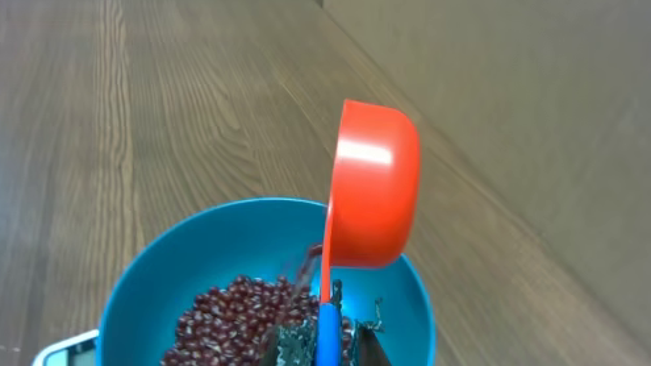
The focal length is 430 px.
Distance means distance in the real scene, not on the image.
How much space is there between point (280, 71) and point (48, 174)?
1.129ft

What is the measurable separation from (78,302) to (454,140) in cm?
43.5

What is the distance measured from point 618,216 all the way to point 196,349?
13.61 inches

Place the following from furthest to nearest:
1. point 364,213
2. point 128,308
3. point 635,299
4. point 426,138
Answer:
point 426,138
point 635,299
point 128,308
point 364,213

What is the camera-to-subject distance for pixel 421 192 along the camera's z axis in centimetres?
46.7

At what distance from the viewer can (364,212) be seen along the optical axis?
137 mm

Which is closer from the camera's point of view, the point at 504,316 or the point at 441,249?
the point at 504,316

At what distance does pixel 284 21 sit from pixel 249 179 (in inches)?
18.53

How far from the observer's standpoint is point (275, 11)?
85.4 cm

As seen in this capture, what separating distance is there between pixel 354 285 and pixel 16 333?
241mm

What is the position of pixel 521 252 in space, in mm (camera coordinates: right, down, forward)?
(193, 68, 412)

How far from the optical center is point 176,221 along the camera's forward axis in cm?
39.9

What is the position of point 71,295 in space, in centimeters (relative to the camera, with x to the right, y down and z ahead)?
(-19.5, 8.6, 33.0)

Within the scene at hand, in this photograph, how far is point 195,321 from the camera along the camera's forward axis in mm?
268

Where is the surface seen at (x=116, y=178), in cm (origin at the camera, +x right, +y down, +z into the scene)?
(-21.0, -0.4, 43.6)

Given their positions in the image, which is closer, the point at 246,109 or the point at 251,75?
the point at 246,109

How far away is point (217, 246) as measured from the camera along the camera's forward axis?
0.927 ft

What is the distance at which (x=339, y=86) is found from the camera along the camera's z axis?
63.6cm

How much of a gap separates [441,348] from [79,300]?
0.279 metres

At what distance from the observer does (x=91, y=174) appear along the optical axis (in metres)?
0.437

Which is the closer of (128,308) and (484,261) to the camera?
(128,308)

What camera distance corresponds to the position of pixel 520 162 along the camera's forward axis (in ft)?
1.451

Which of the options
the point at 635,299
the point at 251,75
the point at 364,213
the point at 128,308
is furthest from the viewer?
the point at 251,75
